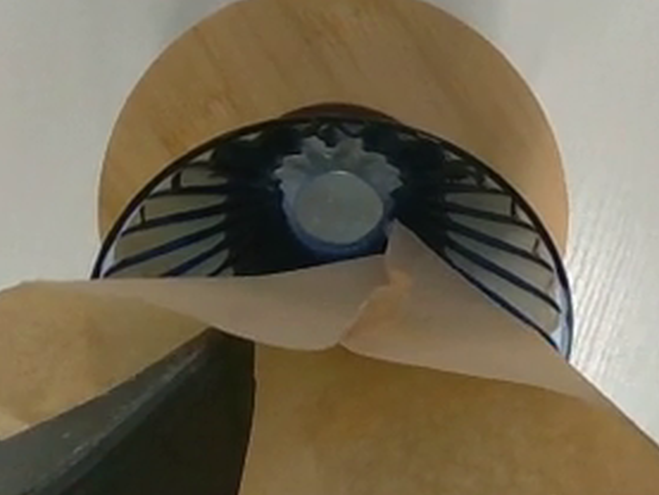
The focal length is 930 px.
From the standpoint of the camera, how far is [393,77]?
0.234 meters

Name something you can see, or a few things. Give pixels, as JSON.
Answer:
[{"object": "tan wooden ring collar", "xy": [324, 53]}]

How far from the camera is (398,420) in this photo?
15.1 centimetres

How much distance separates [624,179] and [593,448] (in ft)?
0.728

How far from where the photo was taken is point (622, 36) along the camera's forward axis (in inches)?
13.07

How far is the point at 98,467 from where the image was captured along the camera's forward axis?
3.67 inches

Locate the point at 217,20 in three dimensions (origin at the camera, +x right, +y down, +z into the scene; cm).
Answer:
(-2.7, -5.6, 23.4)

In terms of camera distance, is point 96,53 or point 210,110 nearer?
point 210,110

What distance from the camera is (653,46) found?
0.332m

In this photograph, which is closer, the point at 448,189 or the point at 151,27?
the point at 448,189

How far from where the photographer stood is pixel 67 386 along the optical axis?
0.164 meters

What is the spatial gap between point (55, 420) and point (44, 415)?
61mm

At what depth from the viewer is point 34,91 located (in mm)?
349

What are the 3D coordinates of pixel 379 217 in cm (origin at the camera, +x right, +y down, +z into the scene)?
(1.4, -0.8, 25.1)

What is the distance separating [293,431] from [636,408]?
24.1 cm

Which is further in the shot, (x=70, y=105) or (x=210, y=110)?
(x=70, y=105)

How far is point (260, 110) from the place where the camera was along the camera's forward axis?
0.778 feet

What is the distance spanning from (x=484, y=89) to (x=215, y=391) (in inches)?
5.10
